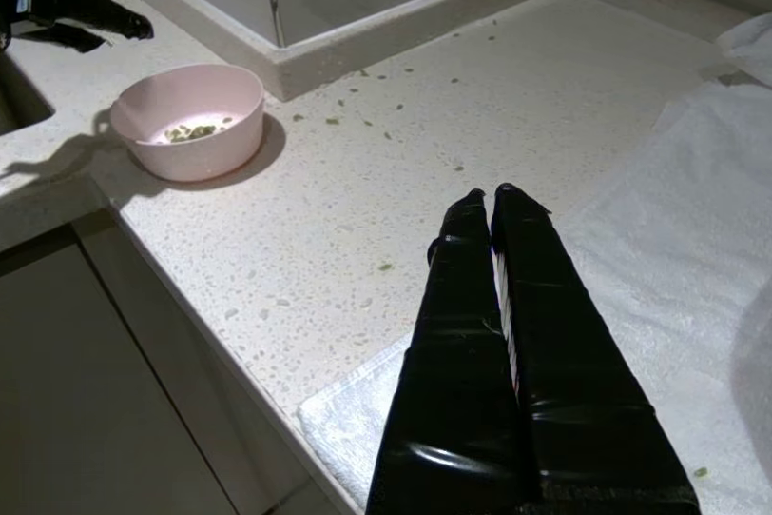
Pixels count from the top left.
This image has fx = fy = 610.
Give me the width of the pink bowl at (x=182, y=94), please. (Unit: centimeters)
12.0 centimeters
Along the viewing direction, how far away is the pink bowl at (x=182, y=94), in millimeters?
544 millimeters
